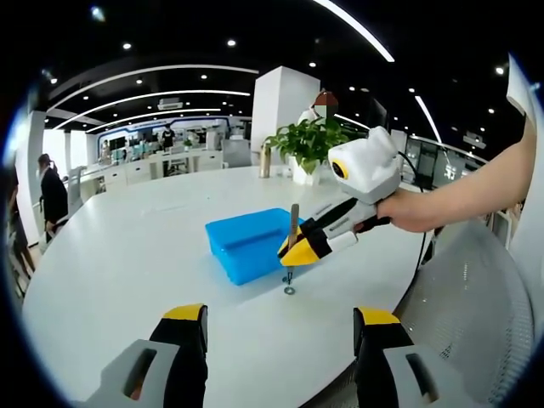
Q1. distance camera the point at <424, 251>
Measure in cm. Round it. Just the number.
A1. 35

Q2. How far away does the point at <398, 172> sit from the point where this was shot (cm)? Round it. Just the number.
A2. 17

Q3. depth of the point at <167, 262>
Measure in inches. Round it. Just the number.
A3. 11

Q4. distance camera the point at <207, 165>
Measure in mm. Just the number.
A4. 2536

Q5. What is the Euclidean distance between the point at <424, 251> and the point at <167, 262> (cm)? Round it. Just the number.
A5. 58

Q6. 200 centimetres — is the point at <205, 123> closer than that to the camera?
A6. no

